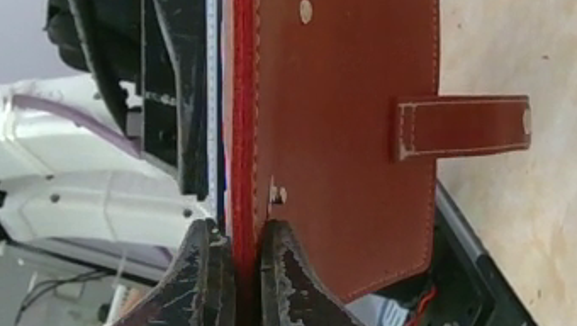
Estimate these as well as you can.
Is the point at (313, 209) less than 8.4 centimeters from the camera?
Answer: No.
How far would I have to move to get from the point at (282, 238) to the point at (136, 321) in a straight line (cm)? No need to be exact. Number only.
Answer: 4
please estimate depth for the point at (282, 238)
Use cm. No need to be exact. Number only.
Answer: 13
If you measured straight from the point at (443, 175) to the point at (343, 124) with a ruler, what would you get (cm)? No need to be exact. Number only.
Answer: 47
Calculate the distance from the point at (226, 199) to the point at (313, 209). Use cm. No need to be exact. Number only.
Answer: 3
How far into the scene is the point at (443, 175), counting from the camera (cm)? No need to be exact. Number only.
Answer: 62
